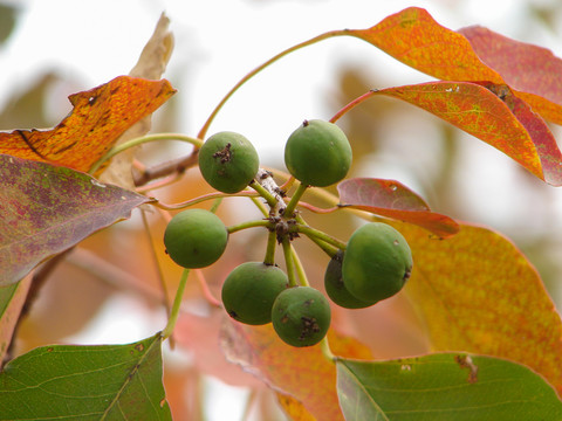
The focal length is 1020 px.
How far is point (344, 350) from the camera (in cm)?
21.1
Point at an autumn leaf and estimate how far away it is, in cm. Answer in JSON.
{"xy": [393, 204], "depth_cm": 16.2}
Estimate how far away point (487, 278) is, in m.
0.195
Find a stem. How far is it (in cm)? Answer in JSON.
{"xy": [261, 68], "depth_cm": 19.0}
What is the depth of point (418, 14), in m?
0.172
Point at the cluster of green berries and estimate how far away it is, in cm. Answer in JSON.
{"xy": [267, 281], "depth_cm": 15.4}
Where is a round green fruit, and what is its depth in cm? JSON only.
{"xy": [376, 262], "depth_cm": 14.5}
